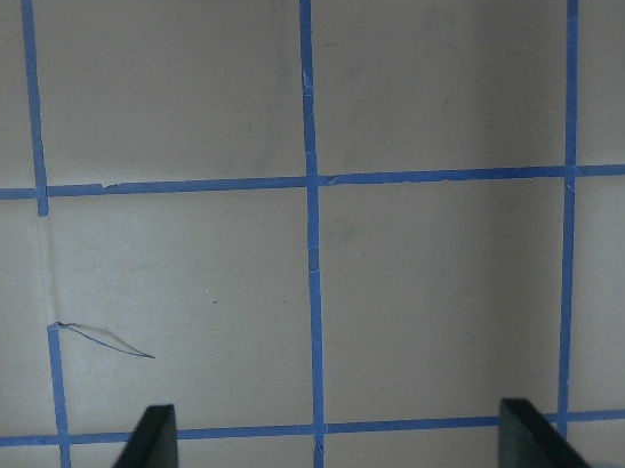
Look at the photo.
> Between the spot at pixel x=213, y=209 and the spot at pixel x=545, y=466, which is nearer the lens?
spot at pixel x=545, y=466
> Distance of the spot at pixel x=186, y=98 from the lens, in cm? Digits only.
46.6
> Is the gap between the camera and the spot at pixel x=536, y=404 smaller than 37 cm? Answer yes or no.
No.
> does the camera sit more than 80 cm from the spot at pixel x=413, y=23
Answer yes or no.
No.
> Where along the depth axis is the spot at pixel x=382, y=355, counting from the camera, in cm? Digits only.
51.2
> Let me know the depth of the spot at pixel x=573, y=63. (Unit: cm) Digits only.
47.8
